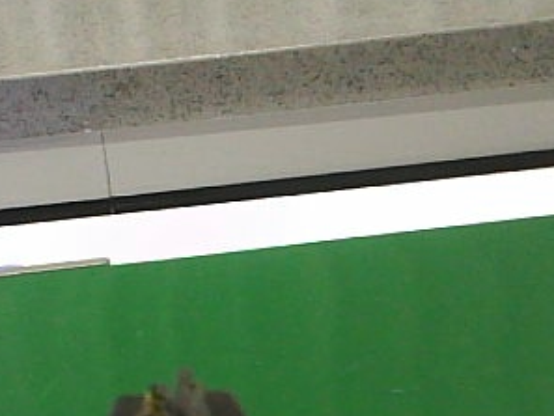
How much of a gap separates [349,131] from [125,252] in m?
0.16

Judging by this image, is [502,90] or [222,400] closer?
[222,400]

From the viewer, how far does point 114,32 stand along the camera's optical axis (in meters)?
0.59

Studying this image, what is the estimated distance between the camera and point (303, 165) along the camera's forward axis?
58.0cm

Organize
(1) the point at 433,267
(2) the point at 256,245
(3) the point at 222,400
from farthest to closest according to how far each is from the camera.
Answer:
(2) the point at 256,245 > (1) the point at 433,267 > (3) the point at 222,400

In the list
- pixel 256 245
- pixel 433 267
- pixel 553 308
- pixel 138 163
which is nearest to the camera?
pixel 553 308

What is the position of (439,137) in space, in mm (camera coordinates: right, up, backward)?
(99, 43, -585)

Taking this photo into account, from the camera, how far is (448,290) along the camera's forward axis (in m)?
0.34

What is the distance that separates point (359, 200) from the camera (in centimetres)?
55.0

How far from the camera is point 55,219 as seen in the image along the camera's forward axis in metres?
0.57

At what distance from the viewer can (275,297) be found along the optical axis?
0.34 meters

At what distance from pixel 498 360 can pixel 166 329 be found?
0.371 feet

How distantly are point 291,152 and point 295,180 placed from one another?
2.0 cm

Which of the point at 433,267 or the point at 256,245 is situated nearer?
the point at 433,267

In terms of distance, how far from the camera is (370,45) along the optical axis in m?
0.54

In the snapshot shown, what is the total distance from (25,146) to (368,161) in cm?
21.3

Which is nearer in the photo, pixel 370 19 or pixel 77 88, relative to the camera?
pixel 77 88

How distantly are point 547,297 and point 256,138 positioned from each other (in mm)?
263

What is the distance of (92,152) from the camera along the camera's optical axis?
552 millimetres

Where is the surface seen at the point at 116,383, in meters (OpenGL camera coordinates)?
(-0.054, -0.059, -0.302)

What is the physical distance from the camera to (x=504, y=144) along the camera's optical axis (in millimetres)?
596

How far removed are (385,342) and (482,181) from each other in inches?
10.14

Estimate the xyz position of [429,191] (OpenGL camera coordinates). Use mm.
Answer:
(88, 9, -548)
